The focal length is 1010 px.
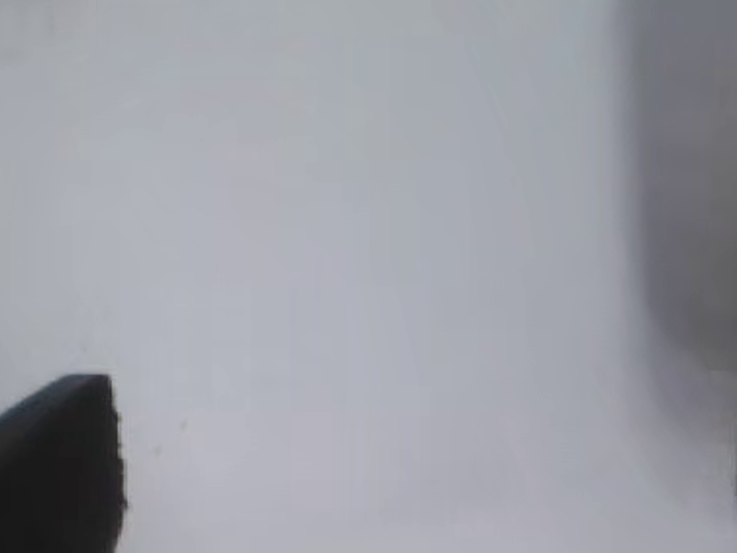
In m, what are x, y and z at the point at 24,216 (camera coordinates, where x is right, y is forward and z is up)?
(-0.100, 0.305, 0.018)

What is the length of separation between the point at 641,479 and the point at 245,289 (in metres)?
0.138

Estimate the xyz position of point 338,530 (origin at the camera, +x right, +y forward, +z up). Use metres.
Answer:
(-0.009, 0.327, -0.080)

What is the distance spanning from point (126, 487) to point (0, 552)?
236 mm

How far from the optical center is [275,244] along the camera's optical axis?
305 mm

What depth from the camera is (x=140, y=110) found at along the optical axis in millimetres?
295

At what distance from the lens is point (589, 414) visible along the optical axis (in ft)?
1.033

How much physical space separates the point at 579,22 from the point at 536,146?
37 mm

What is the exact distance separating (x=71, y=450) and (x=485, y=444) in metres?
0.220

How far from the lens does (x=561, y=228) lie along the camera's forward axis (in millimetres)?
300

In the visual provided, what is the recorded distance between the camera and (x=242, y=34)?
28.8 cm

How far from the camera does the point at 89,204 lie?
0.303 meters

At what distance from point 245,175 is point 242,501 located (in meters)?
0.103

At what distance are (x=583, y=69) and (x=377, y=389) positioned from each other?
115 mm

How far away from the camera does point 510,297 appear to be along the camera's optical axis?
0.306 meters

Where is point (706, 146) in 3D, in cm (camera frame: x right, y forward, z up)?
(10.0, 29.2, 3.8)

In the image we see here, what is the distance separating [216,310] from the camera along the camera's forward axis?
1.019ft

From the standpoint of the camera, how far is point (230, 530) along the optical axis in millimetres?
329

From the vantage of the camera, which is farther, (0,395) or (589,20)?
(0,395)
